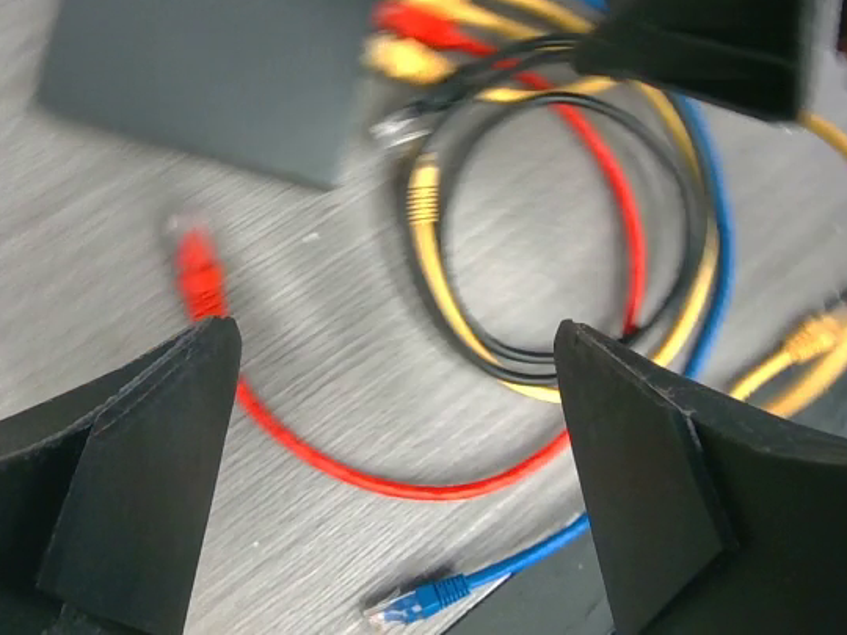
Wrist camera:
Measured across, the yellow plug at pixel (407, 61) comes to 16 millimeters.
Judging from the image, the yellow plug at pixel (407, 61) is about 35 millimeters long.
Judging by eye, the yellow plug at pixel (407, 61) is 233 millimeters from the camera.
